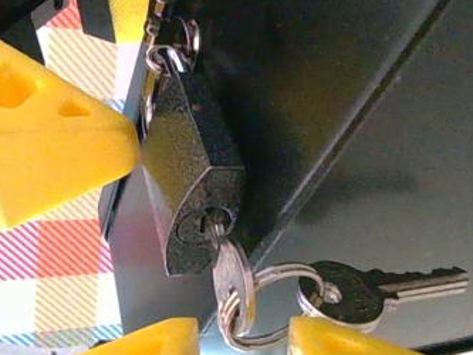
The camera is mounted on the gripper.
If the padlock were in the middle of the frame, which direction, left or right, would the camera turn to put the key at (x=358, y=296) there instead?
=> right
Rotate this picture by 180°. Which side is the key at (x=358, y=296) on relative to the padlock, right or left?
=> left
Suppose the image is a map with north at the bottom. Is the key at (x=358, y=296) north of the padlock?
=> yes
